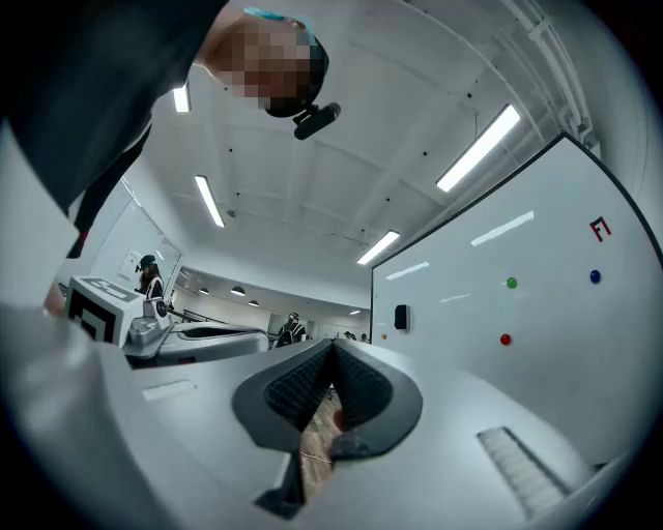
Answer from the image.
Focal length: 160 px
Work out how far the eraser near (401, 317) is from the camera's viewpoint.
A) 225 centimetres B) 121 centimetres C) 65 centimetres
C
In the actual world, the eraser near (401, 317) is how far from pixel (398, 137)?
A) 365 centimetres B) 551 centimetres C) 832 centimetres D) 242 centimetres
D
Measure pixel (440, 260) to pixel (251, 164), straight line.
A) 472 centimetres B) 332 centimetres C) 670 centimetres D) 234 centimetres
B
For the log: distance between pixel (309, 195) and pixel (269, 318)?
A) 156 centimetres B) 91 centimetres C) 267 centimetres D) 458 centimetres
D
Tell me which of pixel (440, 260) and pixel (398, 137) sits nearer to the lens.
A) pixel (440, 260) B) pixel (398, 137)
A
Find the depth of pixel (251, 164).
A) 508 centimetres B) 122 centimetres C) 59 centimetres D) 248 centimetres
D
Estimate the camera's range to pixel (472, 252).
A) 73 centimetres B) 45 centimetres C) 27 centimetres
B
